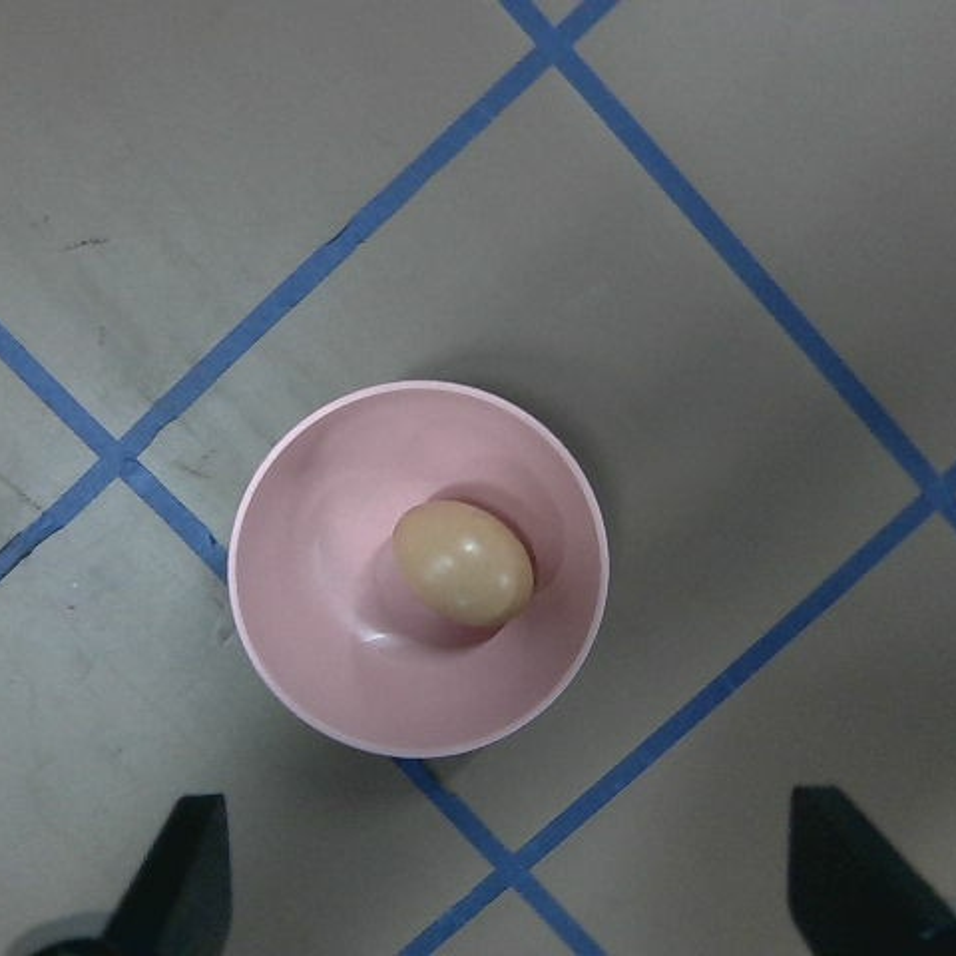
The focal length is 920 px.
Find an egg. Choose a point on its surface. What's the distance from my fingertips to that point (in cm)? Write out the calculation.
Where the fingertips would meet: at (500, 812), depth ≈ 16.0 cm
Egg: at (467, 566), depth ≈ 34.7 cm
Ahead = object depth - fingertip depth = 34.7 - 16.0 = 18.7 cm
Right of the fingertips ≈ 0.1 cm
Down from the fingertips ≈ -2.4 cm
Straight-line distance = √(ahead² + right² + down²) = √(18.7² + 0.1² + (-2.4)²) = 18.9 cm
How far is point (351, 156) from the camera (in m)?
0.369
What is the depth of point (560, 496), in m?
0.343
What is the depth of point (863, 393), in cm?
38.1
